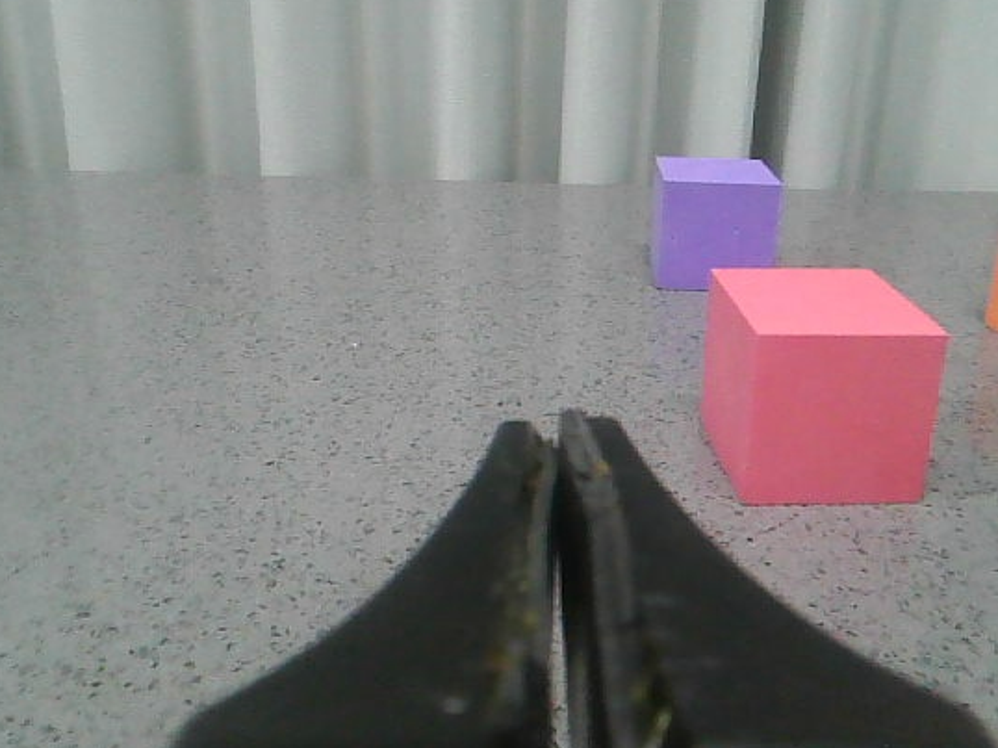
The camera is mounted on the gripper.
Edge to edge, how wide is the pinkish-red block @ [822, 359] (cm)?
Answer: 8 cm
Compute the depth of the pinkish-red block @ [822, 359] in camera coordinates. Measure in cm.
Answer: 28 cm
